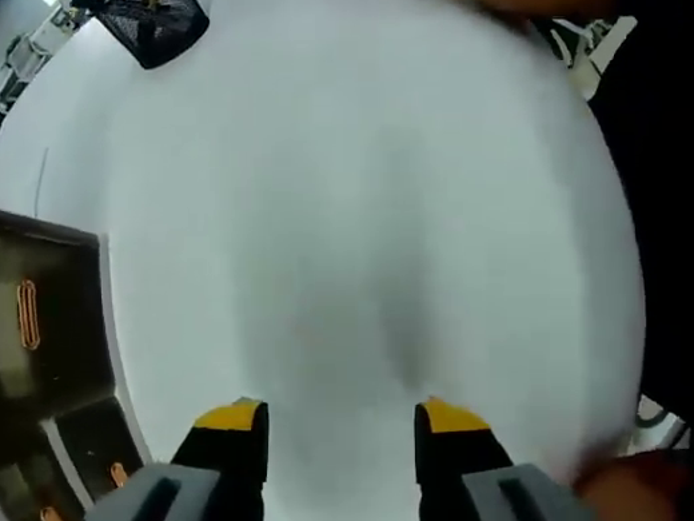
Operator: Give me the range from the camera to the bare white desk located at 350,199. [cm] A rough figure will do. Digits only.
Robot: 14
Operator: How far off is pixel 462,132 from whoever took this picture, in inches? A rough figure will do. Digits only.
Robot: 6
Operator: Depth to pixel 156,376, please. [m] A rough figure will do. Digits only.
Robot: 0.14
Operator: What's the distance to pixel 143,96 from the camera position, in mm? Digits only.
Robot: 164
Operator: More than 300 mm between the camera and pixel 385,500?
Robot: No
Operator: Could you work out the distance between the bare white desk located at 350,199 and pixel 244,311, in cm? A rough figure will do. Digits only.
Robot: 8
